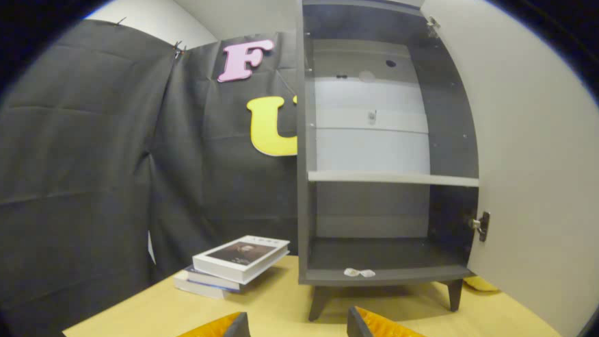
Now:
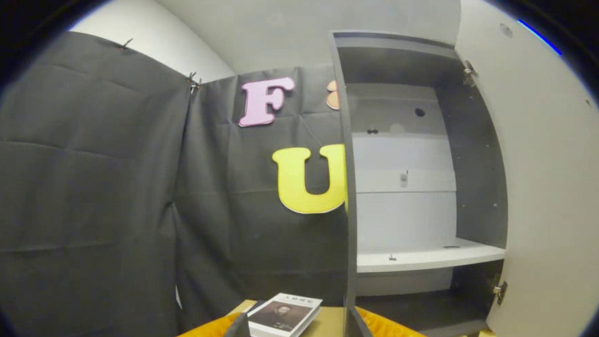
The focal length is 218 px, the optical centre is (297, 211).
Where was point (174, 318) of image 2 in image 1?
[145, 266]
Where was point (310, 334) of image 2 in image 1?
[275, 280]
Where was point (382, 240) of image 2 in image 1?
[349, 172]
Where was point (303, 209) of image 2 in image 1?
[274, 152]
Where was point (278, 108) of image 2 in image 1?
[256, 65]
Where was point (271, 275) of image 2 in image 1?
[241, 220]
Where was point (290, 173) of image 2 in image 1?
[262, 119]
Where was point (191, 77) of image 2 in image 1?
[176, 45]
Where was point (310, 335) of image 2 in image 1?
[275, 282]
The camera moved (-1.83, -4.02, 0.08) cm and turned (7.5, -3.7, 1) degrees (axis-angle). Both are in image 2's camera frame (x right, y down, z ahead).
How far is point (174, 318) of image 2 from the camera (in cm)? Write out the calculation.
In image 1: (145, 266)
Lens distortion: too large to triangulate
Estimated depth ≈ 24.1 cm
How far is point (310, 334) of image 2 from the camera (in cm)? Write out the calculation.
In image 1: (275, 280)
Lens distortion: too large to triangulate
Estimated depth ≈ 17.4 cm
